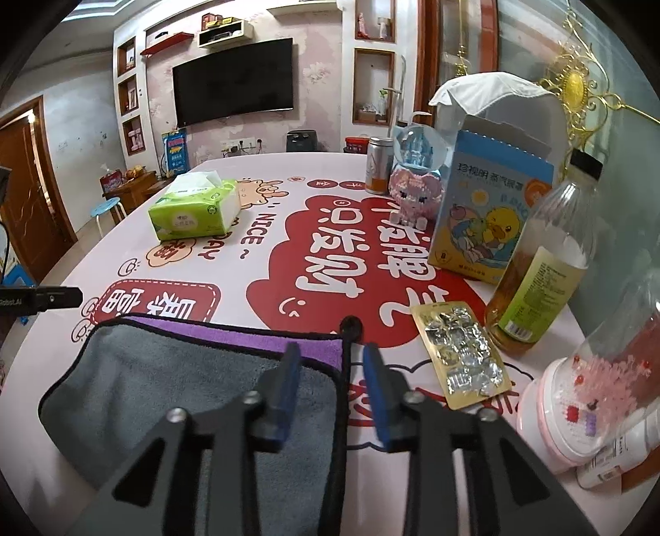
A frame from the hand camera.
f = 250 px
Say the depth of the spot at pixel (479, 157). A rough figure will do.
8 inches.
Let me check the distance from the spot at pixel (180, 302) to the spot at pixel (399, 155). A rough figure will do.
17 inches.
Measure the spot at pixel (226, 172) to the spot at pixel (183, 376), straight line. A rough figure will do.
24 inches.
Please tell me whether the spot at pixel (226, 172) or the spot at pixel (181, 391) is farther from the camera.
The spot at pixel (226, 172).
depth check: the spot at pixel (180, 302) vs the spot at pixel (183, 376), which is farther
The spot at pixel (180, 302).
Can you tell me whether the spot at pixel (399, 155) or the spot at pixel (185, 345) is closer to the camera?
The spot at pixel (185, 345).
